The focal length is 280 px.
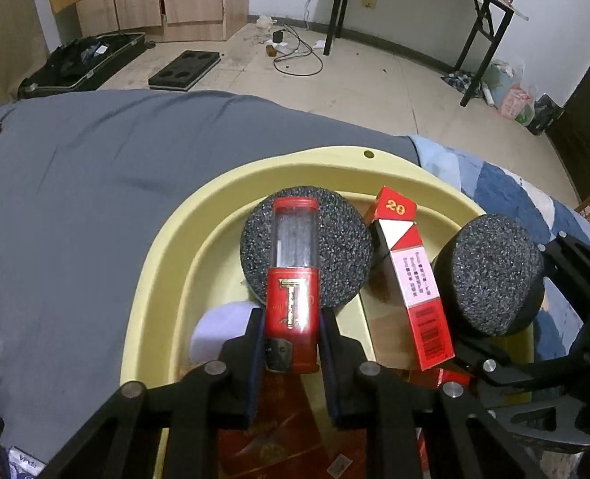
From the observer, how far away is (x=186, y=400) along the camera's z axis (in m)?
0.061

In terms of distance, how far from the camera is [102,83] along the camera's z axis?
925 millimetres

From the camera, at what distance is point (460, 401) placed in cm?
5.8

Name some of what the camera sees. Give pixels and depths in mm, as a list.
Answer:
- grey sheet (82, 185): 178 mm
- red-and-white carton (413, 283): 125 mm
- yellow basin (167, 238): 140 mm

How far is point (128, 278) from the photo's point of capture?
0.505ft

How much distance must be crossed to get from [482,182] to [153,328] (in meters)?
0.294

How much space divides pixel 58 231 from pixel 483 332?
11.47 inches

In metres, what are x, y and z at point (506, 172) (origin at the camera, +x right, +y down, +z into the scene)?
(0.248, -0.081, 0.243)

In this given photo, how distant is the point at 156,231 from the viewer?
0.171 m

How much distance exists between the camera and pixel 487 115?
1.274 m

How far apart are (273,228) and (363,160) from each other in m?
0.086

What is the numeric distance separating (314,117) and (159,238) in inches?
7.08

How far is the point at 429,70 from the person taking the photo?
54.57 inches

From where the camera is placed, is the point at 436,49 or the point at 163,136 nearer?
the point at 163,136

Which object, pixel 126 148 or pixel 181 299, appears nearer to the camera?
pixel 181 299

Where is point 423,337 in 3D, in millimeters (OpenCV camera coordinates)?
(62, 46, 115)

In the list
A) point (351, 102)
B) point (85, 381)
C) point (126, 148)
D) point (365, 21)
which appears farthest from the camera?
point (365, 21)

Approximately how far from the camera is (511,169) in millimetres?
1052
